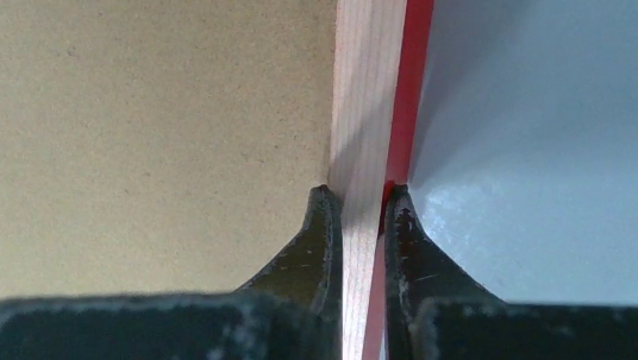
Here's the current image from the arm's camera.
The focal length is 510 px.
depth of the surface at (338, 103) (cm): 12.2
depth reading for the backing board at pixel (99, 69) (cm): 18.4
